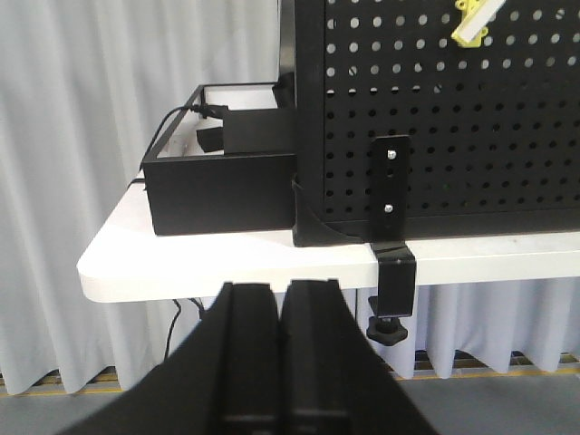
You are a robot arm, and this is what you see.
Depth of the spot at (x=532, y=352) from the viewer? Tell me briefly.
About 136.0 centimeters.
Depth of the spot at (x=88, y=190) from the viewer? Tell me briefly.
About 109.6 centimeters.
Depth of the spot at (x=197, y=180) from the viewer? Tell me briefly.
About 38.8 centimeters.
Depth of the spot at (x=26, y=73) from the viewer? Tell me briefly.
About 103.6 centimeters.
